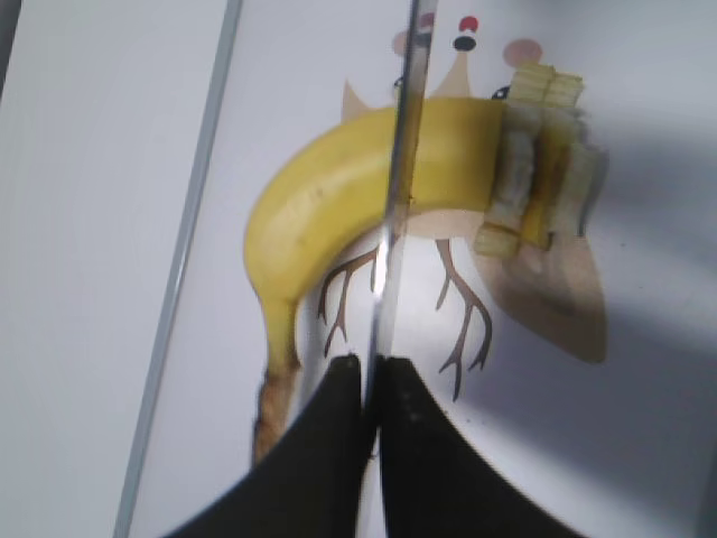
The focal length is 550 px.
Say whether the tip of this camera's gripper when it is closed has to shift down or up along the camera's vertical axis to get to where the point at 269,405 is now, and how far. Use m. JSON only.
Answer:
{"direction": "down", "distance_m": 0.031}

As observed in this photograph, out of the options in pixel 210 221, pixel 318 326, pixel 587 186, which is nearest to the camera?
pixel 587 186

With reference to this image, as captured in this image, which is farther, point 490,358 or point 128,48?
point 128,48

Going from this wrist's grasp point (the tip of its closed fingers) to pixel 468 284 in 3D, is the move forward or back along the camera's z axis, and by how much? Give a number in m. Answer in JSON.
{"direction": "forward", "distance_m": 0.080}

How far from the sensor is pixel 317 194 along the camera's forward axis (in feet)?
0.64

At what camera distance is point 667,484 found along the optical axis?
175 mm

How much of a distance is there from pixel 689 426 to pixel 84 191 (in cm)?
27.9

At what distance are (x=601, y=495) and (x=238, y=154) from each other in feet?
0.63

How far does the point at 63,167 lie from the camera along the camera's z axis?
0.29 metres

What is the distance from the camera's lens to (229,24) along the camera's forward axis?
0.813 feet

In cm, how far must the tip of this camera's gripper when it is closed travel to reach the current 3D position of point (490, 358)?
8.8

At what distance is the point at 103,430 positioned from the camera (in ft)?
0.88

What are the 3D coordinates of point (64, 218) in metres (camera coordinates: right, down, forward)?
(-0.153, -0.018, 0.286)

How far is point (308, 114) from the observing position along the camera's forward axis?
0.23 metres

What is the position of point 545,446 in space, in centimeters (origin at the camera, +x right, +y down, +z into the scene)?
(6.2, 6.6, 18.8)

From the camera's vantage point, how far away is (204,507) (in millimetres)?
239

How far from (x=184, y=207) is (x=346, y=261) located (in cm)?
8.6

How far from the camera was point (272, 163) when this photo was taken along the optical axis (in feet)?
0.77

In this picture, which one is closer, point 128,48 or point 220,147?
point 220,147

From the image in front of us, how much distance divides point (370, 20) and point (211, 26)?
80mm

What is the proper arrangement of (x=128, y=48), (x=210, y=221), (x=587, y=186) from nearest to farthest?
1. (x=587, y=186)
2. (x=210, y=221)
3. (x=128, y=48)

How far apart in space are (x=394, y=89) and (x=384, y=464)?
0.508 ft

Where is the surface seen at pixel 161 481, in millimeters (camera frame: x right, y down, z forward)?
(-89, 103, 248)

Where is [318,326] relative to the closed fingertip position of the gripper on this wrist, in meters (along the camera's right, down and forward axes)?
(-0.020, -0.002, 0.102)

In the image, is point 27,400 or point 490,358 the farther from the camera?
point 27,400

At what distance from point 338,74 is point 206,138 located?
69 millimetres

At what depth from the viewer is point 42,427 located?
285 millimetres
